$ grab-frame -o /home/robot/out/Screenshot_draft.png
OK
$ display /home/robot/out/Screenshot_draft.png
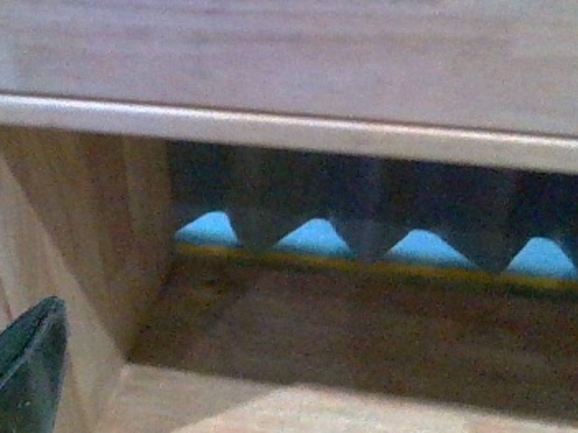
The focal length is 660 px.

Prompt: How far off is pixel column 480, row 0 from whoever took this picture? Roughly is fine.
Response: 29 cm.

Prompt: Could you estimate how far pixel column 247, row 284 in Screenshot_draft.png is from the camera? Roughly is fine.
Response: Roughly 79 cm.

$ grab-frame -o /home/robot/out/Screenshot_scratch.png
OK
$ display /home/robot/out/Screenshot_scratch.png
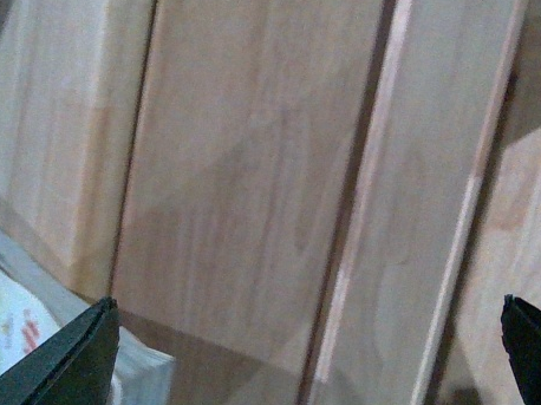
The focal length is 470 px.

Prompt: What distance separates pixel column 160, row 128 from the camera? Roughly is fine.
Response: 18 cm from the camera.

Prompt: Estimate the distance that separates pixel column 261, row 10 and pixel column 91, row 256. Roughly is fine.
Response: It comes to 12 cm.

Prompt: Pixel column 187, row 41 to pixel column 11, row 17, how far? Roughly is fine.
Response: About 14 cm apart.

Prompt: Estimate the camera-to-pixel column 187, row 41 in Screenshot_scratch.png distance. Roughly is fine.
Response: It's 18 cm away.

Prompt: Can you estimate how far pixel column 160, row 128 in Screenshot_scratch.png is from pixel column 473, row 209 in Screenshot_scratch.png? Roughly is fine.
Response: 27 cm

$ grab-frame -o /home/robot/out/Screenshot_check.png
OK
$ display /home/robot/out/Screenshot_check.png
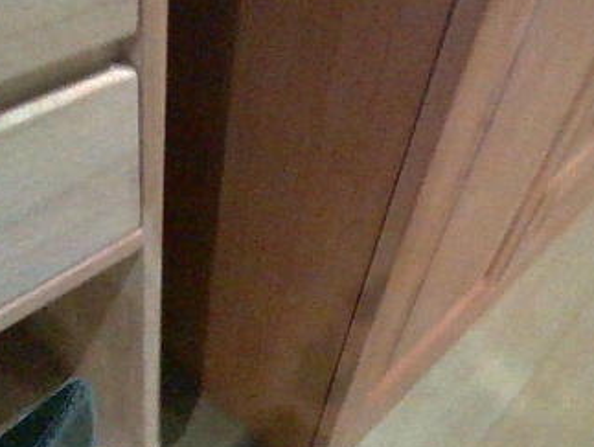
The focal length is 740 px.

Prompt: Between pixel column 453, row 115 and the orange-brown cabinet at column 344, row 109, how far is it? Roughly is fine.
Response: Somewhere around 8 cm.

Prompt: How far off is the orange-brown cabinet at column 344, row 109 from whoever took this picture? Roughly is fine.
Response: I'd estimate 50 cm.

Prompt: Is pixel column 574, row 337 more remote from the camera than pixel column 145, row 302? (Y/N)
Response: Y

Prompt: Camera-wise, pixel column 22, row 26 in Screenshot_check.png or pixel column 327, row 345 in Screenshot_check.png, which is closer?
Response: I'd say pixel column 22, row 26 in Screenshot_check.png.

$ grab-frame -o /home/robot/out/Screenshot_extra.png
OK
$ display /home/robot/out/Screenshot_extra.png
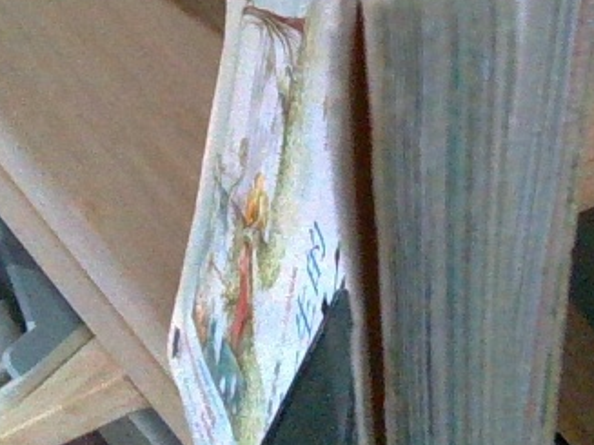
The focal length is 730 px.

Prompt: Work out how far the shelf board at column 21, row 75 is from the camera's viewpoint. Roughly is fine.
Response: Close to 28 cm.

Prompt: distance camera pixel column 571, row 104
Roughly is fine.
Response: Its depth is about 6 cm.

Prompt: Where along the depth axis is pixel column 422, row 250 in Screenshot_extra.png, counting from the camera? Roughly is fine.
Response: That's 6 cm.

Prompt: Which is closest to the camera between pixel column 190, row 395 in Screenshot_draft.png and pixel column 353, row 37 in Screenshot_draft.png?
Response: Should be pixel column 353, row 37 in Screenshot_draft.png.

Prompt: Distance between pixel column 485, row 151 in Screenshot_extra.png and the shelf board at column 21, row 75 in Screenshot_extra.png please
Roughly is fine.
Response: approx 25 cm

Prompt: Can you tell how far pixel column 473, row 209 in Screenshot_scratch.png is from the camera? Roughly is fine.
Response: 36 cm or so.

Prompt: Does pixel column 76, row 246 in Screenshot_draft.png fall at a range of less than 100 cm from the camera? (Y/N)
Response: Y

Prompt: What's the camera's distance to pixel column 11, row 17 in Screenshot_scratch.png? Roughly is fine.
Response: Maybe 26 cm.

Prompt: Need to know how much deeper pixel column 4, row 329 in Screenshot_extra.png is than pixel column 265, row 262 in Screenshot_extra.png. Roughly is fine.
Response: Looks like 35 cm.

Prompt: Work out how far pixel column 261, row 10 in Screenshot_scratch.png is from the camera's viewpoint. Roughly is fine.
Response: I'd estimate 20 cm.

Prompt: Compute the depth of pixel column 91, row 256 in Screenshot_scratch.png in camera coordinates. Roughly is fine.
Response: About 18 cm from the camera.

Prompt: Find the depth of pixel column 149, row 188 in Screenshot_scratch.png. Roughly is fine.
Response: I'd estimate 19 cm.

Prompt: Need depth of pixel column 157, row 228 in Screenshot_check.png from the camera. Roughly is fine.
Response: About 51 cm.

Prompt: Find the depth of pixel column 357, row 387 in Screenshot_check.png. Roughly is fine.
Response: Close to 69 cm.

